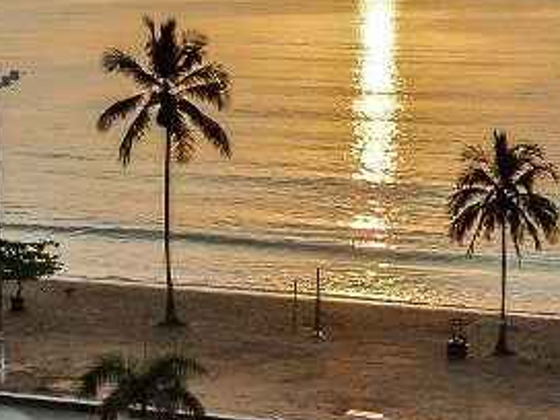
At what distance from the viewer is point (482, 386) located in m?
44.9

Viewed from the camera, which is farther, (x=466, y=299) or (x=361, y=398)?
(x=466, y=299)

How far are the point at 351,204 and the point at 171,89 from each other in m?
27.3

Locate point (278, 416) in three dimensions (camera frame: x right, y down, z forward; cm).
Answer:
(-2, 491, 4142)

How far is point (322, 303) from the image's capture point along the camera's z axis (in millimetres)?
56639

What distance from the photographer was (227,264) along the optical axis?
66.8m

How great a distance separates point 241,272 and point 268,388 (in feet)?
68.7

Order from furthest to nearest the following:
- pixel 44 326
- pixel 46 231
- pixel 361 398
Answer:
pixel 46 231 → pixel 44 326 → pixel 361 398

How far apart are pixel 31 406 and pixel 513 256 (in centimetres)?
3089

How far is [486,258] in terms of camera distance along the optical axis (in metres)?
66.2

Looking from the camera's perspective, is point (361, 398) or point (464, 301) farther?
point (464, 301)

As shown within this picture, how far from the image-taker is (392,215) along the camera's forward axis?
74.4 meters

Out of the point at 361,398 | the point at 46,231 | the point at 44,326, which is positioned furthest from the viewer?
the point at 46,231

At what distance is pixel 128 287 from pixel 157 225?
14246 millimetres

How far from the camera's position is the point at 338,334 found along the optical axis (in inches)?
2017

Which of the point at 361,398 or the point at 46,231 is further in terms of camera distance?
the point at 46,231

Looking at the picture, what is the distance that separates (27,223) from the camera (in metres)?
74.4

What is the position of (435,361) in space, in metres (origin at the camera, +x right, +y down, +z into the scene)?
(4.27, 4.16, 47.74)

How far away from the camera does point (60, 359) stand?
47.4 metres

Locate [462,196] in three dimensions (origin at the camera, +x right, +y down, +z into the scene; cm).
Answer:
(501, -37, 4774)

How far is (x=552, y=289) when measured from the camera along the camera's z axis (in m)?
61.7

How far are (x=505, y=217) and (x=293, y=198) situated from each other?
31.5 m

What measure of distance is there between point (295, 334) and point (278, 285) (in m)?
11.8
